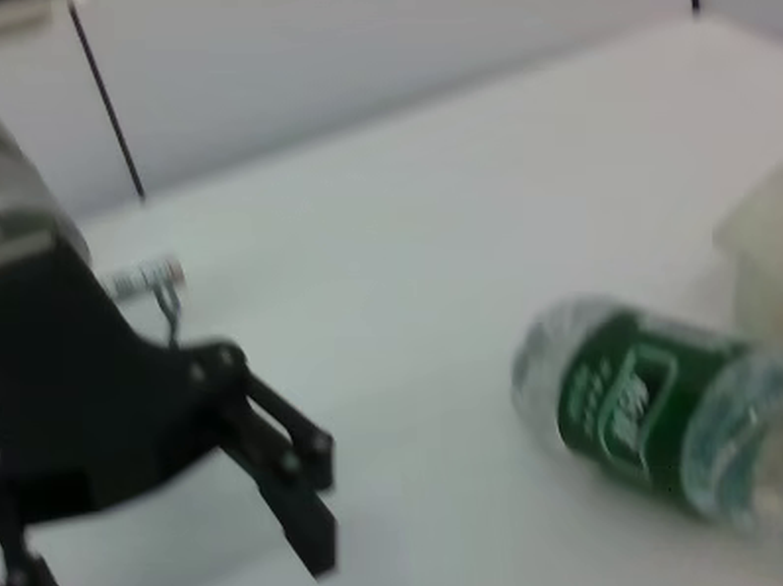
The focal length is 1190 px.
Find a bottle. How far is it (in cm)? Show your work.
Position in the image: (776, 445)
Endpoints: (692, 512), (742, 343)
Apparent size = sqrt((742 - 692)^2 + (512 - 343)^2) = 176 px
Real size: about 5.8 cm
Depth = focal length * real size / apparent size = 1190 * 5.8 / 176 = 39.2 cm
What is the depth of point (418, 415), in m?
0.514
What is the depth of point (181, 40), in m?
0.789
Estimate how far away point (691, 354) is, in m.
0.400
